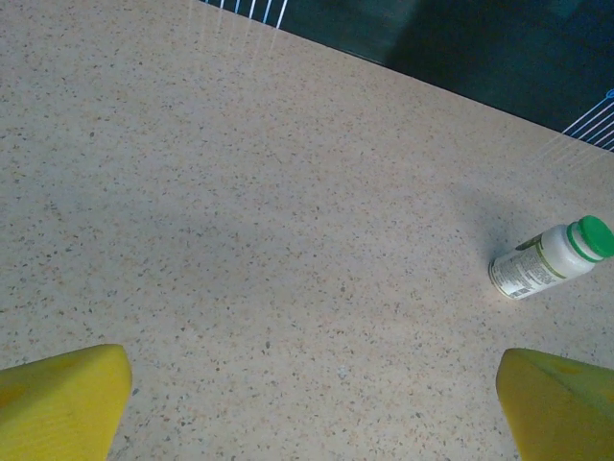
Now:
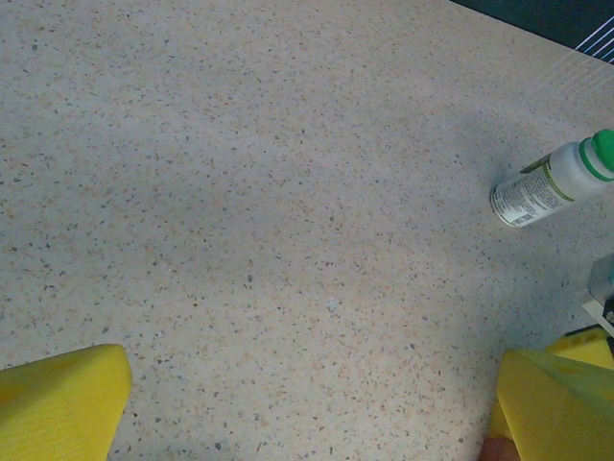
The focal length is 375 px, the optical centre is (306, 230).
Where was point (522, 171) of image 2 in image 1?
[517, 248]
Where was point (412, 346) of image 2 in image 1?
[417, 415]
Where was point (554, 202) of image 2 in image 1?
[548, 278]
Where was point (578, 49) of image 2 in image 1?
[564, 133]
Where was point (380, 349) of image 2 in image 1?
[387, 417]
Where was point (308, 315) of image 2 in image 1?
[320, 382]
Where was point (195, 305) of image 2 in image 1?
[217, 370]
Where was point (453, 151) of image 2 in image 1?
[453, 226]
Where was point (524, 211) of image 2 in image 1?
[520, 285]
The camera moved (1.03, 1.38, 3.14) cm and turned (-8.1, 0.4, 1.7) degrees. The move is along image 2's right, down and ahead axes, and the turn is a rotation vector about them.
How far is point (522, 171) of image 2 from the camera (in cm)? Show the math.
Same point in image 1: (517, 248)
Lens distortion: small
Corrected for the turn = (517, 248) rotated by (8.1, -0.4, -1.7) degrees = (514, 189)
Shift in y = 189 − 171 = 18 px
Pixels from centre = 189 − 230 = -41 px
Depth = (focal length × move down − pixels from centre × move ahead) / shift = (375 × 1.38 − (-41) × 3.14) / 18 = (517.5 − (-128.74)) / 18 = 646.24 / 18 = 35.9 cm
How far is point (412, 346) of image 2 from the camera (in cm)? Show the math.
Same point in image 1: (417, 415)
Lens distortion: small
Corrected for the turn = (417, 415) rotated by (8.1, -0.4, -1.7) degrees = (412, 350)
Shift in y = 350 − 346 = 4 px, too small to triangulate
Estimated depth ≈ 28.9 cm
